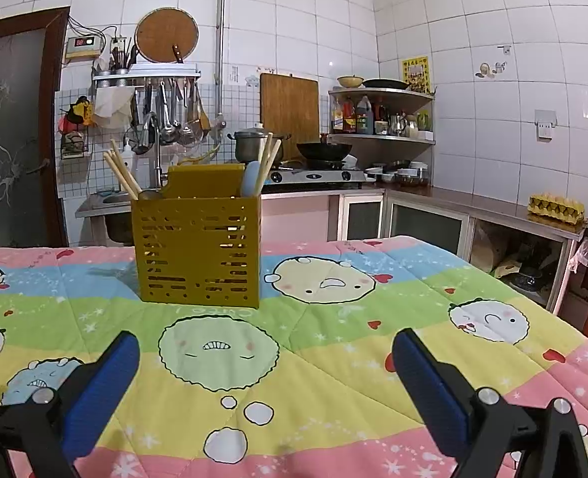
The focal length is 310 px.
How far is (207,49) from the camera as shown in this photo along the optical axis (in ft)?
4.97

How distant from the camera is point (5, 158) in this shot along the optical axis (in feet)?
3.53

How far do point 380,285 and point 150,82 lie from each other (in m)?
1.56

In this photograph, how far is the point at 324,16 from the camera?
72.59 inches

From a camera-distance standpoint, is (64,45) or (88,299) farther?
(64,45)

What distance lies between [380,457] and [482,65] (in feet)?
6.98

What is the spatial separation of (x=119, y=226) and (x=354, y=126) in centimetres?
163.1

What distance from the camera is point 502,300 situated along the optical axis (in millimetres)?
316

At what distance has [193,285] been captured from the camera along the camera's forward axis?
0.35 m

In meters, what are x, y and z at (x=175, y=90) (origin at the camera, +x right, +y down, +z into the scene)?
(-0.626, -0.810, 1.447)

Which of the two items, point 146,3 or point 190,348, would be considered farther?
point 146,3

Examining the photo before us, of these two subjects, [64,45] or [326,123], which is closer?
[64,45]

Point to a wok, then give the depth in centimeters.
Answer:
(324,151), 161.5 centimeters

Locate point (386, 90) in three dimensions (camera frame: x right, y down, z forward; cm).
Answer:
(62.1, -96.5, 179.5)

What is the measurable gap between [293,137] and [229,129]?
0.43m

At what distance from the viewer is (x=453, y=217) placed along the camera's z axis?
1.32 metres

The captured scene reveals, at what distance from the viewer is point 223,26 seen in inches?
59.20

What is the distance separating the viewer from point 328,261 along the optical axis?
47.7 centimetres
